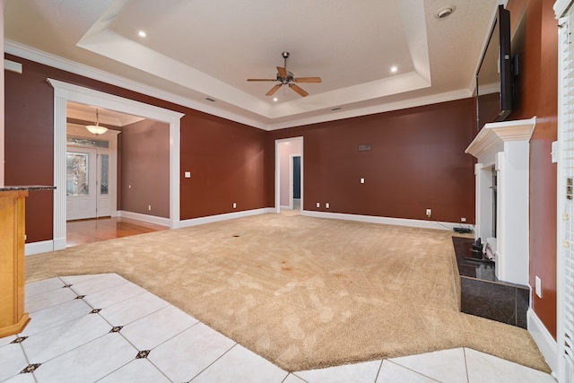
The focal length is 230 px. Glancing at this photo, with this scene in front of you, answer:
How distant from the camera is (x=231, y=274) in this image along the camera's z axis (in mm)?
2584

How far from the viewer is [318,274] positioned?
2592 millimetres

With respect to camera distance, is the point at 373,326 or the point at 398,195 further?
the point at 398,195

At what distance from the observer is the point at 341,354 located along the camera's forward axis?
1.38 meters

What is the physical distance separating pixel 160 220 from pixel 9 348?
14.5ft

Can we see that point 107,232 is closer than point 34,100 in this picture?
No

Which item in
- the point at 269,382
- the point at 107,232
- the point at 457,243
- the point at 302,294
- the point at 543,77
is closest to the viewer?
the point at 269,382

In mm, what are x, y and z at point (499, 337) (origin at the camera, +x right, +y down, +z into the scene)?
(1403, 967, 1537)

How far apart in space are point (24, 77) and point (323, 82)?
15.9 ft

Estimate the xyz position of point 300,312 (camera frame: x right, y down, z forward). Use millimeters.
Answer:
(109, 953, 1830)

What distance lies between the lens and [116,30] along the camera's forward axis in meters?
3.39

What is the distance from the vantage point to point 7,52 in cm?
305

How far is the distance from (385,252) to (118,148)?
7718 mm

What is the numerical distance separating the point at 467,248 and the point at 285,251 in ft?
7.27

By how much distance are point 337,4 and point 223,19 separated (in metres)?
1.49

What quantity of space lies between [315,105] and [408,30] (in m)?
2.80

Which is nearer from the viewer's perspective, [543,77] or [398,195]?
[543,77]

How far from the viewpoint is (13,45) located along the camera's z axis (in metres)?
3.06

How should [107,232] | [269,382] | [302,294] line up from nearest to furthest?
[269,382] < [302,294] < [107,232]

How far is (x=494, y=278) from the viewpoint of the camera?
1.81m

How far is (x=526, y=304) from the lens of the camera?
64.5 inches

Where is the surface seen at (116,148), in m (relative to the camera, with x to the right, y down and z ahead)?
(-5.08, -1.28, 6.91)

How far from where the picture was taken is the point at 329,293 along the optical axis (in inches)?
84.2
